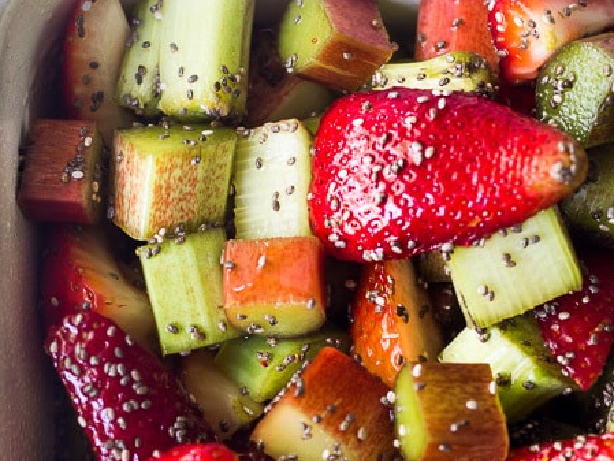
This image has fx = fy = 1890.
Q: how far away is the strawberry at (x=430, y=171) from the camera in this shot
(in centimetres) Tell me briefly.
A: The strawberry at (x=430, y=171) lies at roughly 30.8 centimetres from the camera.
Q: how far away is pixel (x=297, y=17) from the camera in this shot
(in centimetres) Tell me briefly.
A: Pixel (x=297, y=17) lies at roughly 32.7 centimetres from the camera.
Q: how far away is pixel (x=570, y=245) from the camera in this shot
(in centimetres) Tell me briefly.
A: Pixel (x=570, y=245) lies at roughly 31.5 centimetres from the camera.
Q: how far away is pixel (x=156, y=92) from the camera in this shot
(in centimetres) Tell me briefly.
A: Pixel (x=156, y=92) lies at roughly 32.6 centimetres from the camera.
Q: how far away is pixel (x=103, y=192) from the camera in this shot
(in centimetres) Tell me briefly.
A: Pixel (x=103, y=192) lies at roughly 32.7 centimetres from the camera.
